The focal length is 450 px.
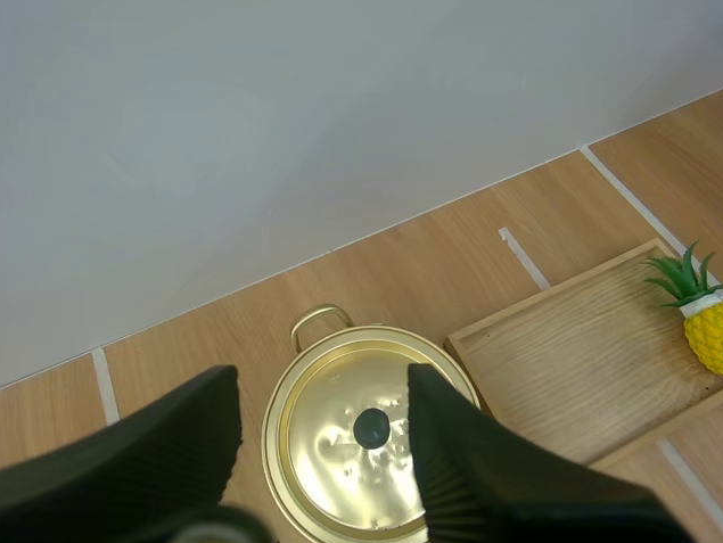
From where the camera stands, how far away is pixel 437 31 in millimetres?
298

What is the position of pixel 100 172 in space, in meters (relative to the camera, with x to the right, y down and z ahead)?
(-0.165, -0.063, 0.280)

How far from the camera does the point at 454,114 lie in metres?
0.386

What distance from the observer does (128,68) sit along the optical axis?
9.15 inches

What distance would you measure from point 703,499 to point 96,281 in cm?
54.4

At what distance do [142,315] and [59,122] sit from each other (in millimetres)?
244

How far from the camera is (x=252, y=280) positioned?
48.2 centimetres

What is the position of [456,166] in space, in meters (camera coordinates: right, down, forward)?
(0.100, -0.110, 0.464)

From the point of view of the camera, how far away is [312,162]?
1.178 ft

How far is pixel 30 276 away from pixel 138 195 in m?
0.108

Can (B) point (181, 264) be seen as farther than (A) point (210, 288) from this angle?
No

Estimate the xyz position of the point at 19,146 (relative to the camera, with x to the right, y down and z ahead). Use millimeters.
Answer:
(-187, -69, 243)

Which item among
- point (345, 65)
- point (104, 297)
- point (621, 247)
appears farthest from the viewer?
point (621, 247)

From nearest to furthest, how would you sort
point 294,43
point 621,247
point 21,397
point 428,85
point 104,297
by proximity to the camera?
point 294,43
point 428,85
point 104,297
point 21,397
point 621,247

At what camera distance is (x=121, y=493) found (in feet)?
0.232

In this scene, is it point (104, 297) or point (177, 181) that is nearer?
point (177, 181)

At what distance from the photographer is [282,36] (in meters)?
0.254

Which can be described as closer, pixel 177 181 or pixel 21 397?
pixel 177 181

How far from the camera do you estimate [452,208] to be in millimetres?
525

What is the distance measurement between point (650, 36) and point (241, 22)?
0.395 meters

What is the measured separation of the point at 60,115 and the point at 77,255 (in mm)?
131

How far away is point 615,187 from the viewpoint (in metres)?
0.530

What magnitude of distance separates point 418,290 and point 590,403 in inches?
7.72
